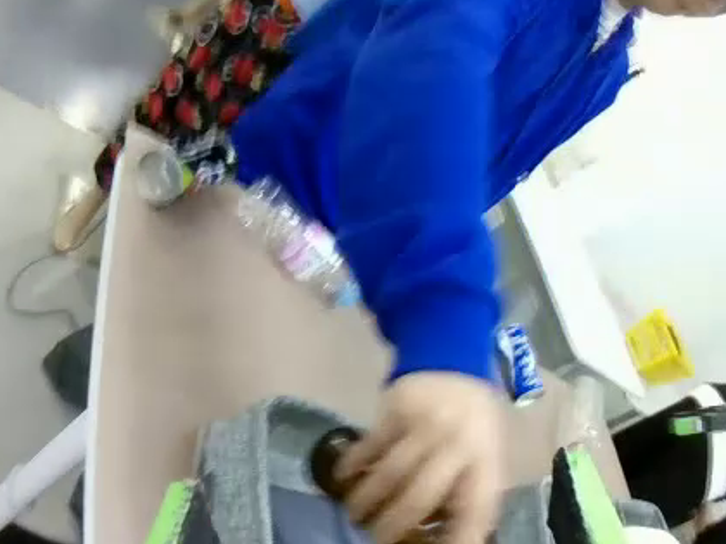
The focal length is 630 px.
real distance the surface at (661, 330) to the surface at (636, 126) (metres): 0.87
the surface at (661, 330) observed depth (metres): 2.43
larger camera distance the surface at (237, 126) or the surface at (719, 228): surface at (719, 228)
nearer of the surface at (636, 126) and the surface at (78, 109): surface at (78, 109)
farther of the surface at (687, 109) and the surface at (177, 82): surface at (687, 109)
